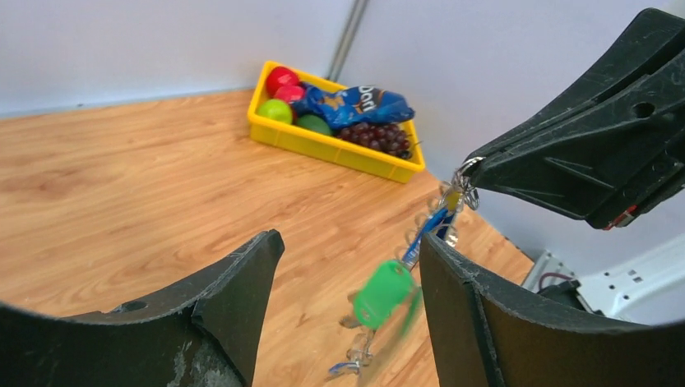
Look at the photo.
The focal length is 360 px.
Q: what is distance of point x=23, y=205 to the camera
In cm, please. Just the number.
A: 44.8
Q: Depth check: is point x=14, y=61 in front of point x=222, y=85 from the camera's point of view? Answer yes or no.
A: yes
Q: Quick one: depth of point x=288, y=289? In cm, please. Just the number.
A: 49.8
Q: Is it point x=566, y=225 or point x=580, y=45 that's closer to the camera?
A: point x=580, y=45
